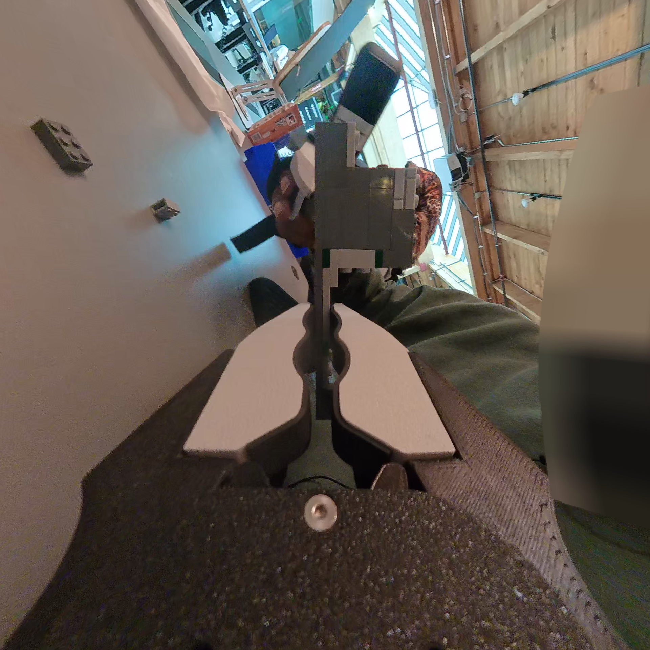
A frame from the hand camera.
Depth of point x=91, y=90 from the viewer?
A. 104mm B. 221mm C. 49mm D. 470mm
B. 221mm
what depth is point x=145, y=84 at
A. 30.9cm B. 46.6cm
A. 30.9cm
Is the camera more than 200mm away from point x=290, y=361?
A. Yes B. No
B. No
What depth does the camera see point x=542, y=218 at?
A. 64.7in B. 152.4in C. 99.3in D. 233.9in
B. 152.4in
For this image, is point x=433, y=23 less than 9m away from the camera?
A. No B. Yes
B. Yes
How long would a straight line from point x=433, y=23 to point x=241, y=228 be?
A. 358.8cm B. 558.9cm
B. 558.9cm
